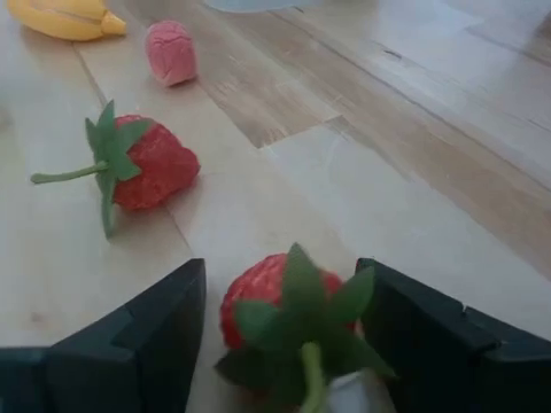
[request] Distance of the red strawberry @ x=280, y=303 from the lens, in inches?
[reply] 3.1 in
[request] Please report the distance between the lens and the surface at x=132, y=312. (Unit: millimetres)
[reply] 69 mm
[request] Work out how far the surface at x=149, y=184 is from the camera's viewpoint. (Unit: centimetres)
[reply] 11.8 cm
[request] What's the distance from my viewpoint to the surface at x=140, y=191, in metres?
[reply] 0.117 m
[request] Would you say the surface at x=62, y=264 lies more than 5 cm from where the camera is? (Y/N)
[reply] Y
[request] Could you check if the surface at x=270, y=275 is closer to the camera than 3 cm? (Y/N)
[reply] N
